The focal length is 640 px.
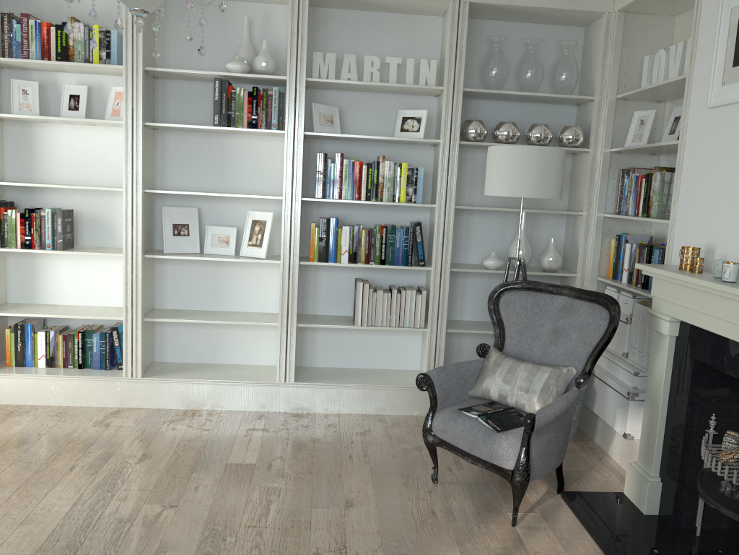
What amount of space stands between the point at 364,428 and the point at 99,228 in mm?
2211

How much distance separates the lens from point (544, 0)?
3.93m

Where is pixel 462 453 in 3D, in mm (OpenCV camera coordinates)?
(448, 843, 3070)

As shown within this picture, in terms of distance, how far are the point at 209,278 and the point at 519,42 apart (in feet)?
8.69

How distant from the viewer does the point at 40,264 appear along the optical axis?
432cm

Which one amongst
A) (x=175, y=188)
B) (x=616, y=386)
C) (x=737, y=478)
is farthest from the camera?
(x=175, y=188)

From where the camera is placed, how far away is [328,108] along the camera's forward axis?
4.12 m

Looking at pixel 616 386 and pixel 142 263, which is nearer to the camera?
pixel 616 386

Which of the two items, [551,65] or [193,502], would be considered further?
[551,65]

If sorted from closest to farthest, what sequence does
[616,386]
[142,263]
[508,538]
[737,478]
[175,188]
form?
[737,478], [508,538], [616,386], [142,263], [175,188]

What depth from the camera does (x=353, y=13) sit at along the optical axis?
4.23m

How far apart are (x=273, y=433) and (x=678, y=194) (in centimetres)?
257

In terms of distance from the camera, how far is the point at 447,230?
4088 mm

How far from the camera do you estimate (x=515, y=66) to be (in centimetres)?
435

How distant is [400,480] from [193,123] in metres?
2.64

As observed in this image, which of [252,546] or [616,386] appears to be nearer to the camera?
[252,546]

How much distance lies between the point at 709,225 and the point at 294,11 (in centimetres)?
259

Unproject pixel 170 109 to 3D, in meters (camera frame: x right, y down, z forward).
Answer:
(-1.32, -1.11, 4.23)

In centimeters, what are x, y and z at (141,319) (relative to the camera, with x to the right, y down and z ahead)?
(-144, 26, 404)

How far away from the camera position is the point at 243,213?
436 cm

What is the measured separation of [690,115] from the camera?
122 inches

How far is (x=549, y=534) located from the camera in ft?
9.32

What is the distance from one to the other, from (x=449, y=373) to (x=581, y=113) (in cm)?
217
